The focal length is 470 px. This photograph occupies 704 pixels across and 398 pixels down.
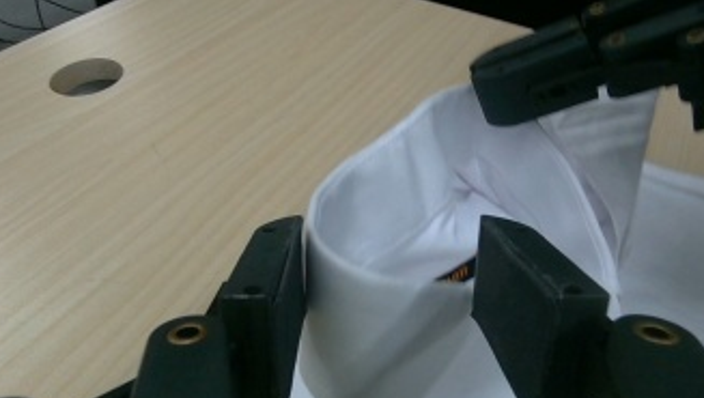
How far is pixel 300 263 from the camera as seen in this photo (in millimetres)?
101

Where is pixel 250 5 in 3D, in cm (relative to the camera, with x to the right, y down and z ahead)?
(-9.0, -17.2, 42.2)

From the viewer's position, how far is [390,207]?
16.7 centimetres

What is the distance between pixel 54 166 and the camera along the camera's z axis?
271 millimetres

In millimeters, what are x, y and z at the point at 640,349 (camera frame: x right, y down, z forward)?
(39, 21, 62)

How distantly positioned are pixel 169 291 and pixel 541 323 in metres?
0.183

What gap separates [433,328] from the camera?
0.109m

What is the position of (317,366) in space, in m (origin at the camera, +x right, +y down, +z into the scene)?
(-0.009, 0.046, 0.125)

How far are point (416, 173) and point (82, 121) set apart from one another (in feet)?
0.784

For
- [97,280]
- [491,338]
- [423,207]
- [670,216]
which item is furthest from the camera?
[670,216]

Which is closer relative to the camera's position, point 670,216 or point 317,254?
point 317,254

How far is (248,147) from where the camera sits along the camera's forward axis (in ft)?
0.940

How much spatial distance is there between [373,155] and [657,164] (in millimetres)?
223

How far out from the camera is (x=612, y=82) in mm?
153

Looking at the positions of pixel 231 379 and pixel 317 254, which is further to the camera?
pixel 317 254

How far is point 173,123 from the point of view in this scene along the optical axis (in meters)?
0.302

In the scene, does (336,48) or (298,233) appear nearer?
(298,233)

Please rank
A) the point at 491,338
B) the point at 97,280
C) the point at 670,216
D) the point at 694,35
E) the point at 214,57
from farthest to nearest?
the point at 214,57 → the point at 670,216 → the point at 97,280 → the point at 694,35 → the point at 491,338

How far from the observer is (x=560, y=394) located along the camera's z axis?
2.87 inches

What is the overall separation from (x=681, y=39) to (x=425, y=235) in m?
0.100

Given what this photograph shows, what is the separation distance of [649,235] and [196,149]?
25.9cm

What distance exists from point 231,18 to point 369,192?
30.9 centimetres

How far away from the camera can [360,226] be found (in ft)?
0.517
